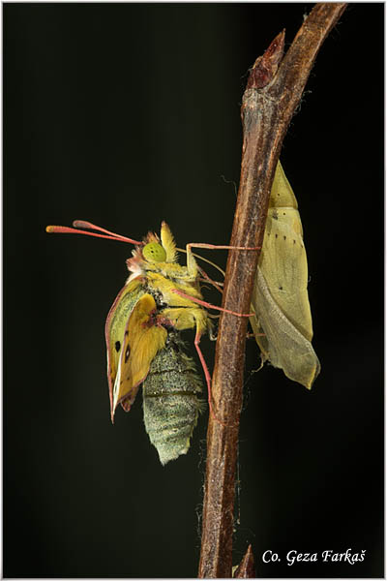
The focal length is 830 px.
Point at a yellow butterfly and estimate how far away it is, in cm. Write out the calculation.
Pixel: (155, 333)
Edges: (147, 234), (170, 459)
Apparent span = sqrt((170 - 147)^2 + (459 - 234)^2) = 226 px
True span ≈ 2.2 cm
Distance from the camera = focal length * true span / apparent span = 830 * 2.2 / 226 = 8.1 cm
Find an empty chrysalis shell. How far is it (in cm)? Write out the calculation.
Pixel: (284, 290)
Edges: (279, 162), (290, 379)
Apparent span = sqrt((290 - 279)^2 + (379 - 162)^2) = 217 px
True span ≈ 2.1 cm
Distance from the camera = focal length * true span / apparent span = 830 * 2.1 / 217 = 8.0 cm
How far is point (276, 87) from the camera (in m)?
0.068
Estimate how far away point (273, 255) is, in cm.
7.8
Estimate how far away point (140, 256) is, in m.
0.085
